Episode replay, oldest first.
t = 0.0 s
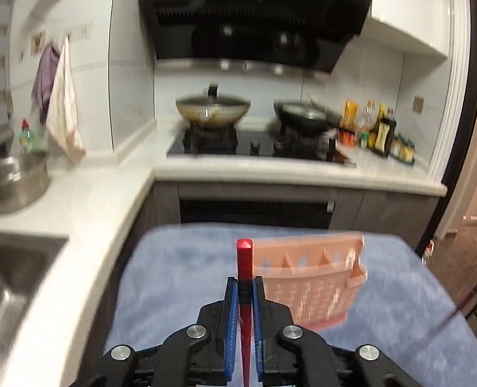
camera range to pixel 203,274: 0.460 meters.
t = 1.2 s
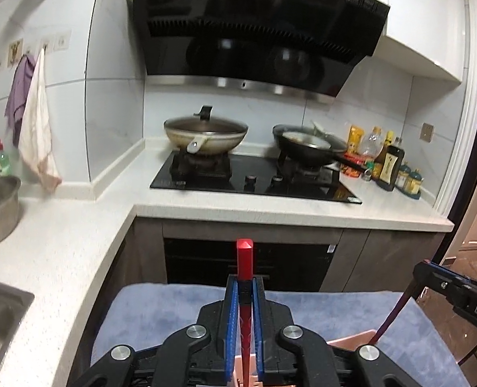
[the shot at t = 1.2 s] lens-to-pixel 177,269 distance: 0.804 meters.
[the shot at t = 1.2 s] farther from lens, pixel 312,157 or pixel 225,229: Pixel 312,157.
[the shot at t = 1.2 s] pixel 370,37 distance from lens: 0.694 meters.
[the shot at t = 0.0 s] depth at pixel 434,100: 0.943 meters.
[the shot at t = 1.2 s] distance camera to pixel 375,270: 0.892 meters.
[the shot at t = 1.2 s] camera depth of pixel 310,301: 0.472 meters.
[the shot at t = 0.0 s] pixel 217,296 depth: 0.410 meters.
